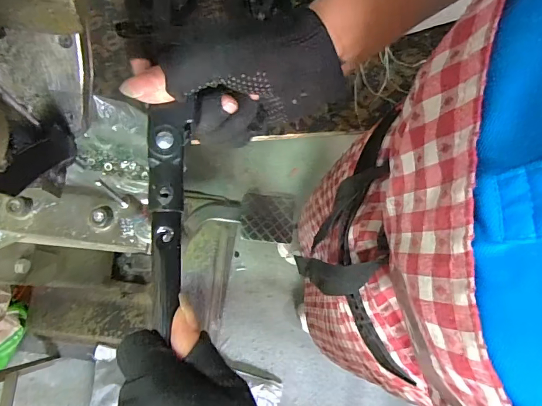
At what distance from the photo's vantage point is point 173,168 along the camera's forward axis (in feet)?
0.739

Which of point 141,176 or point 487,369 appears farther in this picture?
point 141,176

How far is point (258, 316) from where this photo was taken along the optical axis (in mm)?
1186

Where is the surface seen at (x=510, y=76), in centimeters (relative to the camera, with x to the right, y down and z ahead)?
(8.8, -4.7, 15.2)

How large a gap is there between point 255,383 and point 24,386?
675mm

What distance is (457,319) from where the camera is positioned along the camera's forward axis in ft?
0.514

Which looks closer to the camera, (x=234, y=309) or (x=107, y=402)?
(x=107, y=402)

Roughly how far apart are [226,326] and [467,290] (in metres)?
1.104

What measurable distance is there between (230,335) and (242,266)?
0.694 ft

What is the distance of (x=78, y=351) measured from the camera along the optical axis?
1101 mm

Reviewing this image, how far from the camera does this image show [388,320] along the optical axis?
34.0 centimetres

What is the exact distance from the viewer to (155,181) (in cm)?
22.2

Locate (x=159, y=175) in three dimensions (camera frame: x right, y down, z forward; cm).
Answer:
(-6.3, -1.5, 22.3)

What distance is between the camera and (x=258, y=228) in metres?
1.108

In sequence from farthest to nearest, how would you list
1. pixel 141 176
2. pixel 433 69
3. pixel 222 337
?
pixel 222 337
pixel 141 176
pixel 433 69

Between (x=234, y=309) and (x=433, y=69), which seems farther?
(x=234, y=309)

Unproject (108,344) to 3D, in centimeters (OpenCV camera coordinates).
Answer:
(-44.9, 39.0, 106.3)

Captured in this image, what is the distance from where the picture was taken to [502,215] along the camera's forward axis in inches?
5.83

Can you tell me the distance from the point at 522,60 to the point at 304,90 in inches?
4.95

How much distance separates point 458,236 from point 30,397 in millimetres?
1341

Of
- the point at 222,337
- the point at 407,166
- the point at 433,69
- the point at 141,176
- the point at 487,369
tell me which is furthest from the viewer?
the point at 222,337

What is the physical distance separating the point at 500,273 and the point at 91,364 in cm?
121.5

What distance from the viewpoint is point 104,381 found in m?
1.046
